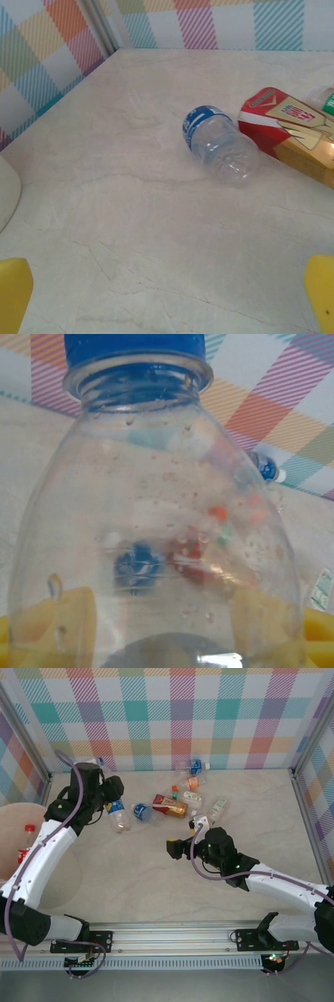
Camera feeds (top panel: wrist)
Q1. What is the depth value of the red-gold bottle seen at (305, 139)?
Options: 50.4 centimeters | 28.0 centimeters
A1. 28.0 centimeters

Q2. How far ahead of the fingertips is the blue-label bottle seen at (219, 143), measured along the gripper's pointing direction?
Options: 20.2 centimeters | 12.8 centimeters
A2. 20.2 centimeters

Q3. Estimate how far the red-gold bottle seen at (305, 139) sits to the left or right of the gripper tips.
Options: 14.5 centimeters right | 14.5 centimeters left
A3. 14.5 centimeters right

Q4. Horizontal alignment with the blue-label bottle seen at (219, 143) requires moving which way, left or right?
Options: right | left
A4. right

